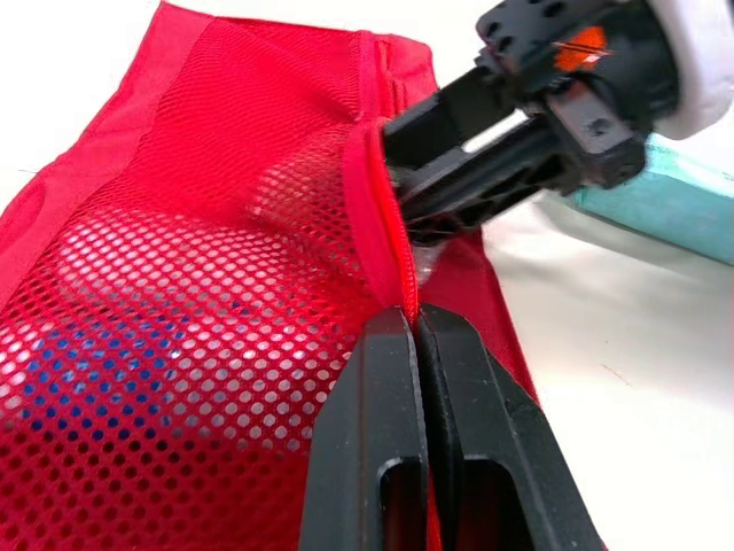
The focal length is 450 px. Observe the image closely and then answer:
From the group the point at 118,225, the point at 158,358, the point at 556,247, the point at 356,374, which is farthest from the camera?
the point at 556,247

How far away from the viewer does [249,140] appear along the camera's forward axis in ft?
0.623

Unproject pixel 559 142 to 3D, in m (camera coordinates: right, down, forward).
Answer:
(0.052, -0.037, 0.122)

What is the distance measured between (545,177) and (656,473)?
9.2cm

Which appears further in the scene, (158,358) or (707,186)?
(707,186)

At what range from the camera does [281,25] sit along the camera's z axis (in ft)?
0.861

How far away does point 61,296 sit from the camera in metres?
0.123

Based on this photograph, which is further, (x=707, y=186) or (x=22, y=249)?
(x=707, y=186)

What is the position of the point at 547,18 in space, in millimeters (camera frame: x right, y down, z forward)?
(49, -71, 122)

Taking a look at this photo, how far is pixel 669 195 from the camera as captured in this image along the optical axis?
18.9 centimetres

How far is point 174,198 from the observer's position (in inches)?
6.24

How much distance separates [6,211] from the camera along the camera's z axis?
0.504 ft

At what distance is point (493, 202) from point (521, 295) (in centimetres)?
4.0

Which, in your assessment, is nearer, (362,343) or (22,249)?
(362,343)

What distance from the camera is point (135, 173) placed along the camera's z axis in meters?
0.169

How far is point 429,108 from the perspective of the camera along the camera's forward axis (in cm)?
15.2

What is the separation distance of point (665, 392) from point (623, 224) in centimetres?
8.3

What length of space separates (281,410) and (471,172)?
0.279 ft

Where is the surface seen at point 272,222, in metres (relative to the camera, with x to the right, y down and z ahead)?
(-0.031, -0.018, 0.144)

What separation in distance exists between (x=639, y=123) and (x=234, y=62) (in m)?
0.187

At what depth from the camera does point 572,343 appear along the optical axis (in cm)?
15.5

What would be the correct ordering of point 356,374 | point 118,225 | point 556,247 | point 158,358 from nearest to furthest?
point 356,374 < point 158,358 < point 118,225 < point 556,247

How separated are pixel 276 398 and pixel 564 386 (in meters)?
0.094
